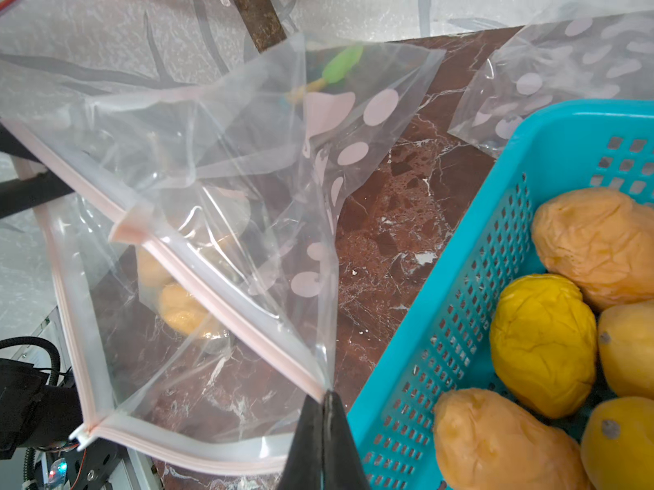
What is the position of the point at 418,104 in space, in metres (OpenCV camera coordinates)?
(0.134, -0.192, 0.409)

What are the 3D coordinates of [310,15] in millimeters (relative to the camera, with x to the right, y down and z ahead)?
(-38, -481, 622)

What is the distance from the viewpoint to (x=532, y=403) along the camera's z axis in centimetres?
17.9

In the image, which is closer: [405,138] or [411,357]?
[411,357]

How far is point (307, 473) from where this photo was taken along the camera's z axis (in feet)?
0.20

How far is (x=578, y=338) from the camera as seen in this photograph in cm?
17.2

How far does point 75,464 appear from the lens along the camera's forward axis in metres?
0.33

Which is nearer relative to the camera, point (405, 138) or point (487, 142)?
point (487, 142)

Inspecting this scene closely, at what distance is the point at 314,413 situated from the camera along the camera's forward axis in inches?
3.17

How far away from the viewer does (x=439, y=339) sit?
0.573 feet

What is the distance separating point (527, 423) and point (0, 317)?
0.82 m

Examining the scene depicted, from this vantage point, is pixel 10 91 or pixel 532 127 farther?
pixel 10 91

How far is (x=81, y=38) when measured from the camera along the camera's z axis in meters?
0.47

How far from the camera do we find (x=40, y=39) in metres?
0.44

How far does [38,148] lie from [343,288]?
260 mm

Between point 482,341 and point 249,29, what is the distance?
20.34 inches

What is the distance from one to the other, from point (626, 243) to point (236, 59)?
2.525 ft
